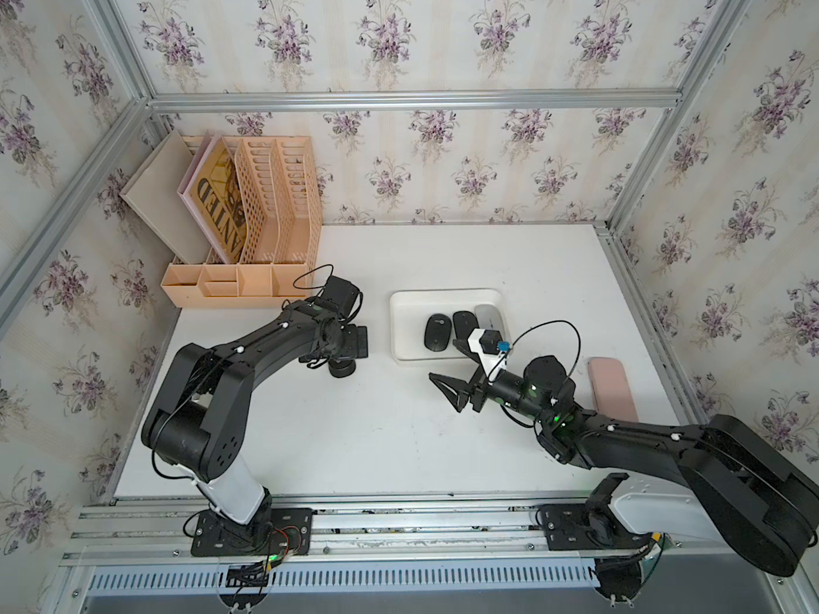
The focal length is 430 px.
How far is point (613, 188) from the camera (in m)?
1.196
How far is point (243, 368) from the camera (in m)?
0.480
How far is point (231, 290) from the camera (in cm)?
102.4
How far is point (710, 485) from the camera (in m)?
0.435
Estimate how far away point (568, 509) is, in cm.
76.2
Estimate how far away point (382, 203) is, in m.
1.216
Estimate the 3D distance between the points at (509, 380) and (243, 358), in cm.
43.6
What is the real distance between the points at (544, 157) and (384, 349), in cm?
64.6
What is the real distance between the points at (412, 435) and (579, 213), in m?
0.813
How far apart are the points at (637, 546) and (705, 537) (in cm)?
27.7
